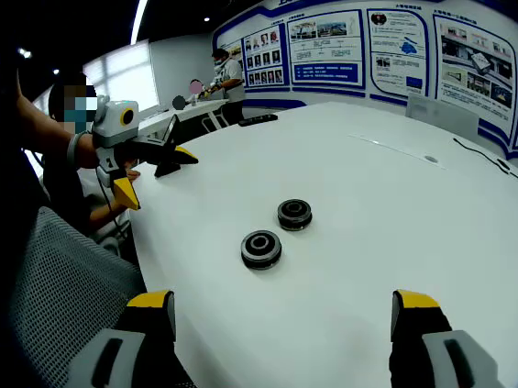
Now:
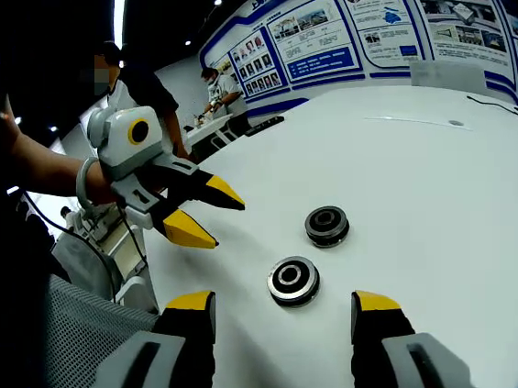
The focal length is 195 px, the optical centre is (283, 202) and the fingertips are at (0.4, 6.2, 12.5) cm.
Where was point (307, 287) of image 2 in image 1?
[271, 254]
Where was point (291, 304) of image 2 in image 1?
[255, 265]
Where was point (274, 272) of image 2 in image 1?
[248, 238]
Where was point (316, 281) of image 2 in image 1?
[279, 251]
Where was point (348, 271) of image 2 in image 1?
[308, 251]
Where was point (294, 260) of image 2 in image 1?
[265, 233]
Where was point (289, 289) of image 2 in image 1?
[257, 253]
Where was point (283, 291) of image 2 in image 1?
[252, 253]
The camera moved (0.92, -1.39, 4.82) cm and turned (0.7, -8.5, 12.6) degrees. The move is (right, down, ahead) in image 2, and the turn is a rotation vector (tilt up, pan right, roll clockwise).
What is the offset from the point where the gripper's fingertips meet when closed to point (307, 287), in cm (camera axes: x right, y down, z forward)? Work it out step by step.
Match in image 1: (271, 254)
Lens distortion: too large to triangulate
Estimated depth ≈ 13.6 cm
Right of the camera ≈ 1.8 cm
Down from the camera ≈ 6.4 cm
From the fingertips = (right, down, depth) − fingertips = (1.8, 6.4, 13.6) − (0.4, 6.2, 12.5) = (1.4, 0.2, 1.1) cm
If I closed now, would that point be between the fingertips? maybe
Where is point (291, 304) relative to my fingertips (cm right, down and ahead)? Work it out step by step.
Match in image 1: (255, 265)
Lens distortion: too large to triangulate
Estimated depth ≈ 13.9 cm
Right of the camera ≈ 0.6 cm
Down from the camera ≈ 8.0 cm
From the fingertips = (right, down, depth) − fingertips = (0.6, 8.0, 13.9) − (0.4, 6.2, 12.5) = (0.2, 1.8, 1.4) cm
If I closed now, would that point be between the fingertips? no
